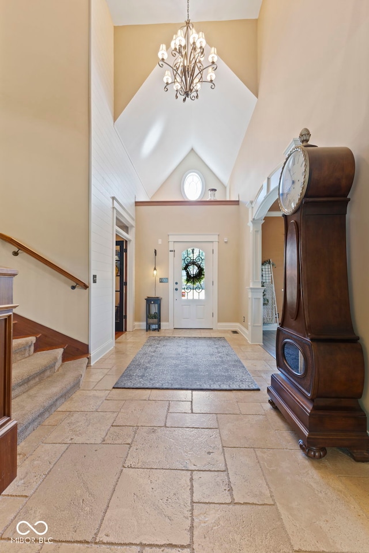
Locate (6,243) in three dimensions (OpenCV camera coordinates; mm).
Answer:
(-2029, -370, 2787)

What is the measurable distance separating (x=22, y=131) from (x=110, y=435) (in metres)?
3.50

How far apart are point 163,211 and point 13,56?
11.1ft

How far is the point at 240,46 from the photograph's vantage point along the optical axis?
164 inches

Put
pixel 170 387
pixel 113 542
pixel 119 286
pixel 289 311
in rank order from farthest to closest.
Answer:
pixel 119 286 > pixel 170 387 > pixel 289 311 > pixel 113 542

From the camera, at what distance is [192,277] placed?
570 centimetres

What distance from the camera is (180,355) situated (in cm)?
366

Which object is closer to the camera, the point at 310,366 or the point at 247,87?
the point at 310,366

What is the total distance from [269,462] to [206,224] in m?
4.79

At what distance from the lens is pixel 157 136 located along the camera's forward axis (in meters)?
5.52

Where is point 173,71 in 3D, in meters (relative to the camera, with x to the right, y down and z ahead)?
(-0.16, -3.05, 3.65)

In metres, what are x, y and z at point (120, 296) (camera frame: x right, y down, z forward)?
(-1.40, 0.45, 5.39)

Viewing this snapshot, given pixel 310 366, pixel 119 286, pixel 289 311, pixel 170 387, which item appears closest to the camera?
pixel 310 366

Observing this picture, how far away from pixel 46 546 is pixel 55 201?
10.3ft

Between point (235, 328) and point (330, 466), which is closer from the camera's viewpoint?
point (330, 466)

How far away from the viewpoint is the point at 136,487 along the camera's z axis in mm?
1306

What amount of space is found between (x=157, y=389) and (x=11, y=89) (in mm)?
3911

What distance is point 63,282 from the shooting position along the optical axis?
311cm

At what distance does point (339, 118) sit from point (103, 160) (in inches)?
119

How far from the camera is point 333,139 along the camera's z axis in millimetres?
1951

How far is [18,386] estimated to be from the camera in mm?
2047

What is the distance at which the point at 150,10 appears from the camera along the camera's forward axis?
3.94 metres

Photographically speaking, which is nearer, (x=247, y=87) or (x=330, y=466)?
(x=330, y=466)
